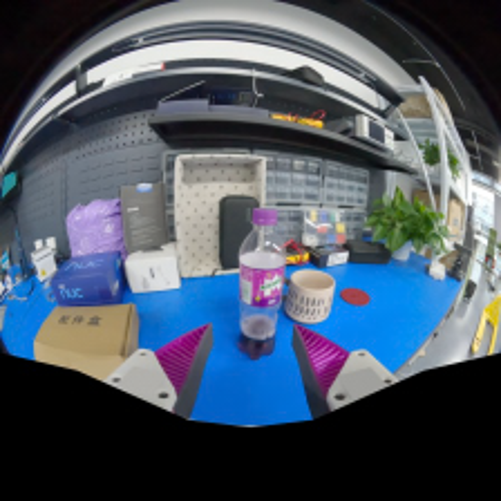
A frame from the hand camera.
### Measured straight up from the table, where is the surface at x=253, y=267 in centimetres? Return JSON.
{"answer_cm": 17.5}

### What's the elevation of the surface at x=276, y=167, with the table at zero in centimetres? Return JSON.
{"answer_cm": 33.0}

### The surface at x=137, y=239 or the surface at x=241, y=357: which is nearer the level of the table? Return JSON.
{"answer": "surface at x=241, y=357"}

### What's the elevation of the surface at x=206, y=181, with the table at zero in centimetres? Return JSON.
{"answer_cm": 28.0}

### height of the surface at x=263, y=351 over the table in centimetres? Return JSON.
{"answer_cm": 1.8}

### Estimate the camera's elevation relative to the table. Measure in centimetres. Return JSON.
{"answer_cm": 27.6}

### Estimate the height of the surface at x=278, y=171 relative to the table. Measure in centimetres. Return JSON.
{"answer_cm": 31.6}

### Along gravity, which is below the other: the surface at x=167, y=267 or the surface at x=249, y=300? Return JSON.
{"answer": "surface at x=167, y=267"}

